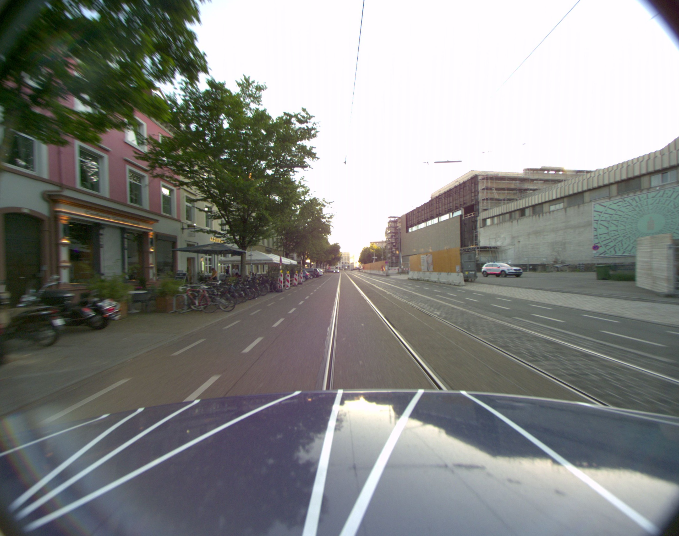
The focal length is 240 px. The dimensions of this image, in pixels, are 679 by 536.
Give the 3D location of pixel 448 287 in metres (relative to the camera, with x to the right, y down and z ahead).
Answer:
(8.29, 1.28, 18.30)

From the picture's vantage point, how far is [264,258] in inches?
687

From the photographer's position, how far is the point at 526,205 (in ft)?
120

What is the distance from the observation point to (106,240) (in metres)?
11.0

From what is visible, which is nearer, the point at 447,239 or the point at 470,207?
the point at 447,239

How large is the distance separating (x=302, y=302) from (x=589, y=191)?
125ft

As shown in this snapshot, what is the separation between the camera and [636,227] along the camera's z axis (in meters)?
24.8

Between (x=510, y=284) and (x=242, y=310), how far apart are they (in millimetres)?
18749

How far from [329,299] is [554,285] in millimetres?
14576

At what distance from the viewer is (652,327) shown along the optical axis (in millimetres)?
6444

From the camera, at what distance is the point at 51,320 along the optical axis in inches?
197

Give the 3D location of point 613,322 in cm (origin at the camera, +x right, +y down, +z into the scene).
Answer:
(799, 153, 700)

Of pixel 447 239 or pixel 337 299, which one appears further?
pixel 447 239

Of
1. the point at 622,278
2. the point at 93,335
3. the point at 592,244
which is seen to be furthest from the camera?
the point at 592,244

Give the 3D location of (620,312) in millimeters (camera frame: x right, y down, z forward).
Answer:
(9401, 1421, 8027)

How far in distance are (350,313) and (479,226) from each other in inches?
1875

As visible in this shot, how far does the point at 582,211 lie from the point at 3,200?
46.6 metres

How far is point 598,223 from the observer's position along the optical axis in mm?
27983

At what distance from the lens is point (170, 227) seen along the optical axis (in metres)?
15.0

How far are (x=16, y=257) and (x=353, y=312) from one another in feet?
37.8

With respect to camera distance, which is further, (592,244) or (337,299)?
(592,244)

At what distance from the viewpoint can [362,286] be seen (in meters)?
20.4

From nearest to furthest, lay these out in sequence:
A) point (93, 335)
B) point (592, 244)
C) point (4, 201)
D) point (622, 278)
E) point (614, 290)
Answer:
point (93, 335) → point (4, 201) → point (614, 290) → point (622, 278) → point (592, 244)
